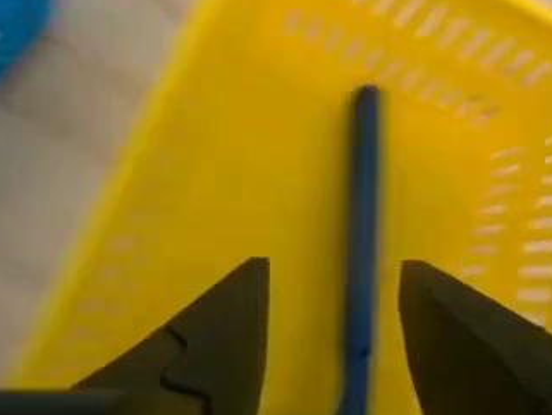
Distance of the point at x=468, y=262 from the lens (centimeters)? 17.9 cm
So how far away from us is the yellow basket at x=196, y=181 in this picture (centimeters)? 16.5 cm
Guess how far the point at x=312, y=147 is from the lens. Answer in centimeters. 17.5 cm
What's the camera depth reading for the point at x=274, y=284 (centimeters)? 16.6 cm
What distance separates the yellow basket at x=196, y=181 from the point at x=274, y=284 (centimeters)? 3.8 cm
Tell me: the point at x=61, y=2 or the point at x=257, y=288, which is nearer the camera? the point at x=257, y=288
